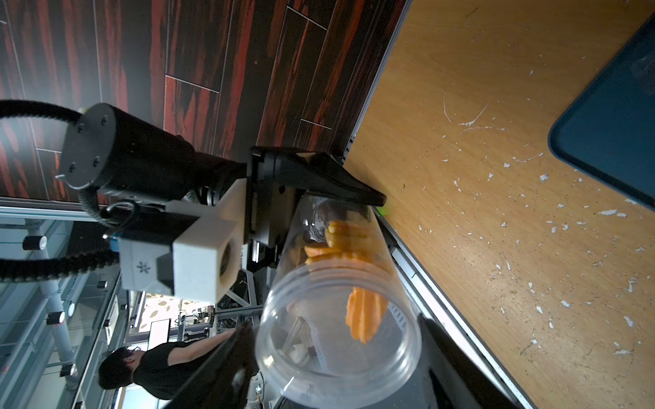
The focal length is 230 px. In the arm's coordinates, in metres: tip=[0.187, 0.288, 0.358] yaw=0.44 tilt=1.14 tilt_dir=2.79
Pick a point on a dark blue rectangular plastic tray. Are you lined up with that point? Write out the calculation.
Dark blue rectangular plastic tray: pixel (601, 138)
Where the gripper would land if it went straight down: (333, 333)
Error right in the picture ≈ 0.053 m
Error up in the picture ≈ 0.163 m
Picture right, in the arm's axes = (cos(yaw), sin(yaw)) = (cos(0.44), sin(0.44)) = (0.905, 0.426)
Picture up, in the arm's axes = (-sin(yaw), cos(yaw)) = (-0.426, 0.905)
Move = error right * picture right + error up * picture up = 0.053 * (0.905, 0.426) + 0.163 * (-0.426, 0.905) = (-0.021, 0.170) m
New position = tip + move = (0.187, 0.288) + (-0.021, 0.170) = (0.166, 0.458) m
Length of the move = sqrt((-0.021)^2 + 0.170^2) = 0.171 m
Lined up (within 0.02 m)? 0.171 >= 0.02, so no
